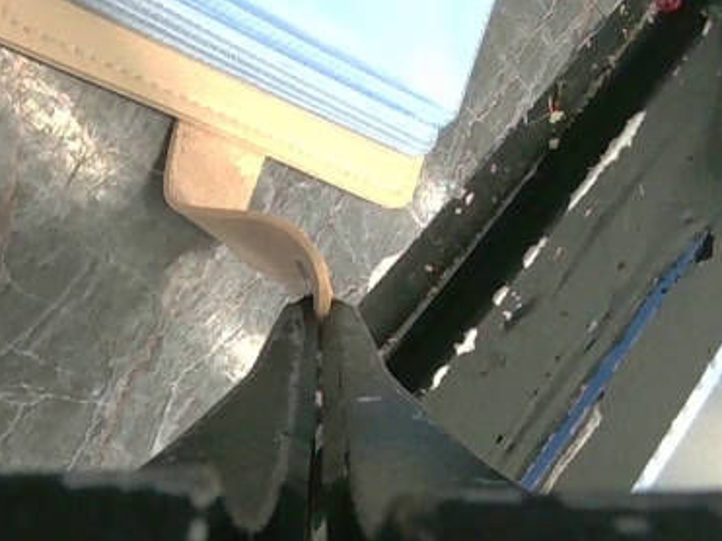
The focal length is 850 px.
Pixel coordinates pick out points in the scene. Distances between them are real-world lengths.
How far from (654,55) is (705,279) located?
8.3cm

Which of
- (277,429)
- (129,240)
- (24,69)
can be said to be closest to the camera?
(277,429)

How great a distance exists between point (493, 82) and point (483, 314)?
6.2 centimetres

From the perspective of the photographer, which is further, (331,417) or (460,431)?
(460,431)

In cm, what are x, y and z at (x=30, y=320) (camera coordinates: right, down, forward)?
(-5.9, 0.9, 14.8)

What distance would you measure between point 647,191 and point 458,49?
0.378 feet

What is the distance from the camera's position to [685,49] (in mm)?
270

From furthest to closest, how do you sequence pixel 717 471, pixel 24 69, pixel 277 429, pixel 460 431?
pixel 717 471, pixel 460 431, pixel 24 69, pixel 277 429

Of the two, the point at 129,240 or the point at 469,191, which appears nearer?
the point at 129,240

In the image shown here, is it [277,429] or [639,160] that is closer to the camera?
[277,429]

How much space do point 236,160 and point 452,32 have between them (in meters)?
0.055

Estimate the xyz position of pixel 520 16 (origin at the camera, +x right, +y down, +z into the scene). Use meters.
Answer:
(0.041, -0.065, 0.214)

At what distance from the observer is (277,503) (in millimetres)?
70

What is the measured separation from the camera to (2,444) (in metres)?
0.150

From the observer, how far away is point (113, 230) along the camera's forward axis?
15.4 cm

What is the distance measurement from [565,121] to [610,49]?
31 millimetres

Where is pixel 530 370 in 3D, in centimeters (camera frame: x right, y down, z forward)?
(4.9, 2.9, 25.0)

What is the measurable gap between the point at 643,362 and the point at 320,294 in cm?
18.3

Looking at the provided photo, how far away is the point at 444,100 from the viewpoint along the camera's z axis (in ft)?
0.601

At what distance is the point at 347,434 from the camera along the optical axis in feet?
0.295

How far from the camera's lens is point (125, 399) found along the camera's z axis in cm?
16.4

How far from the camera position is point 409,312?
233 millimetres

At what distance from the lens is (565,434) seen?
0.267 meters
